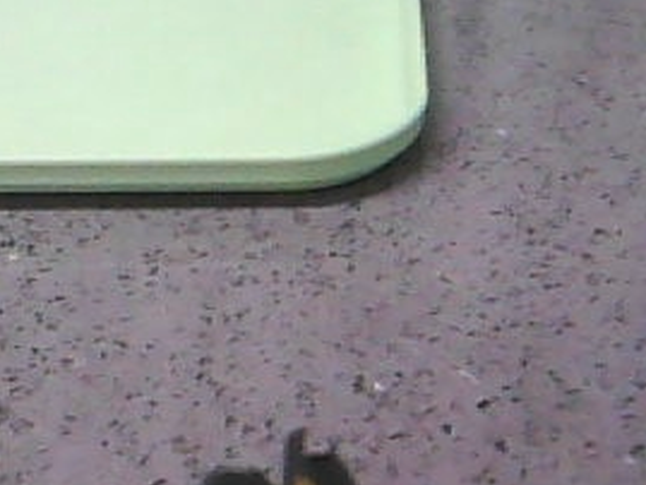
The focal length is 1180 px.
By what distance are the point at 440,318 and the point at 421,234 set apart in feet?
0.106

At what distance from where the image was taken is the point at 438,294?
0.828 feet

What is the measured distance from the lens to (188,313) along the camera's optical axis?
24.9 centimetres

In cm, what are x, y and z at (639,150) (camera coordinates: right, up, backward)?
(7.9, 2.3, -30.1)

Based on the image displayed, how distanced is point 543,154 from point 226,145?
8.0 centimetres

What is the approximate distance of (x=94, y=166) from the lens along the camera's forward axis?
0.278 meters

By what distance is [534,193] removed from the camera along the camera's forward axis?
28.5 cm

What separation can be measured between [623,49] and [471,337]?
5.83 inches

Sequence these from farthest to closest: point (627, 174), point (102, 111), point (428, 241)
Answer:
point (102, 111)
point (627, 174)
point (428, 241)

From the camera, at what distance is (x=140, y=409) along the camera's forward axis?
0.223 meters

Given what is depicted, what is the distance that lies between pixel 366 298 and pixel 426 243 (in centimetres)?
2.5

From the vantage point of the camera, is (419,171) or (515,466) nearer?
(515,466)

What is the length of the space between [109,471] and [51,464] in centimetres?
1.1

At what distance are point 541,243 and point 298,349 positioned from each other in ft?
0.212

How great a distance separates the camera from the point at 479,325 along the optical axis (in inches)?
9.54

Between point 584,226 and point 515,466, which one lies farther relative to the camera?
point 584,226

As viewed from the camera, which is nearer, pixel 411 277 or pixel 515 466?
pixel 515 466

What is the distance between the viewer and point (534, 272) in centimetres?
25.8

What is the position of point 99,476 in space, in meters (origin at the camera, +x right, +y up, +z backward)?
(-0.040, -0.042, -0.208)

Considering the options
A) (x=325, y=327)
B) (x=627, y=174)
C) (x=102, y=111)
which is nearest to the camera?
(x=325, y=327)

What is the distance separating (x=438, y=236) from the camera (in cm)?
27.1

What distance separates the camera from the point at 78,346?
0.240 metres

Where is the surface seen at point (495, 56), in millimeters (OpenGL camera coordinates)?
(51, 55, -351)
